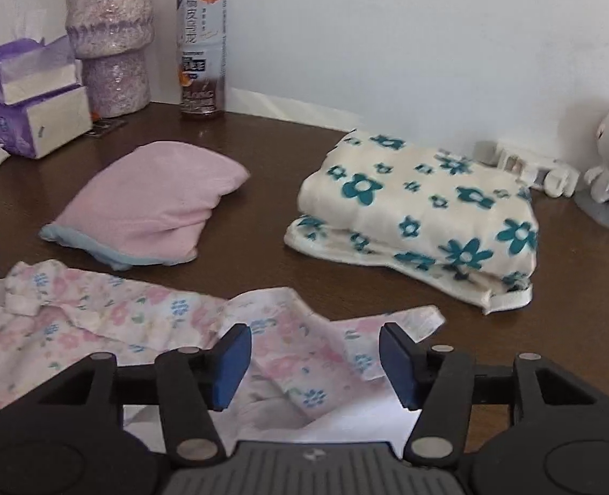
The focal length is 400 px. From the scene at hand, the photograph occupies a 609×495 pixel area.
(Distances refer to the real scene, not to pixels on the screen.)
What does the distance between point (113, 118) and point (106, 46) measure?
10.8 cm

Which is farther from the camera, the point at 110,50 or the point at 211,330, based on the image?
the point at 110,50

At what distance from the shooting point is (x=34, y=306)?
0.715 ft

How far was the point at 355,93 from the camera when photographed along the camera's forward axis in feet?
1.549

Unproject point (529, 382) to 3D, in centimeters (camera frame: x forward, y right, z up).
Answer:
(7.0, 4.6, -2.8)

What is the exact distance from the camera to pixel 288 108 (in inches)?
20.09

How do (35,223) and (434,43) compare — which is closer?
(35,223)

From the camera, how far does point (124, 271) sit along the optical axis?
267 mm

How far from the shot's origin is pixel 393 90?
0.452 meters

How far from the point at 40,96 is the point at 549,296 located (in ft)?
1.798

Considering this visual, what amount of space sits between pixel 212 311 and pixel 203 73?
1.141 feet

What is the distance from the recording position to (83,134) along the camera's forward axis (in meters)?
0.457

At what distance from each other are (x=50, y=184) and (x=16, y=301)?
0.191m

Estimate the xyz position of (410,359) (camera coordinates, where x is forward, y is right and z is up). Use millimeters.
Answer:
(94, 26, -28)

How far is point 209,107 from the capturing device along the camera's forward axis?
48.8 centimetres

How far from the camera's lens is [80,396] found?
0.075m

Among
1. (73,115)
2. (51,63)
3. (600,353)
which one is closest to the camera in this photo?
(600,353)

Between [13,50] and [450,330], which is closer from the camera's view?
[450,330]

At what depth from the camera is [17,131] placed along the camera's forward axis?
375 mm

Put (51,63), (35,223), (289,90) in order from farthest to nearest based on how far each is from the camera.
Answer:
(289,90), (51,63), (35,223)

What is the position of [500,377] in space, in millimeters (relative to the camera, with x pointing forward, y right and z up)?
(81, 45, -30)

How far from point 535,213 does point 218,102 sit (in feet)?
1.326

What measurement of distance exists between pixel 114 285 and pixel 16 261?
0.110 m
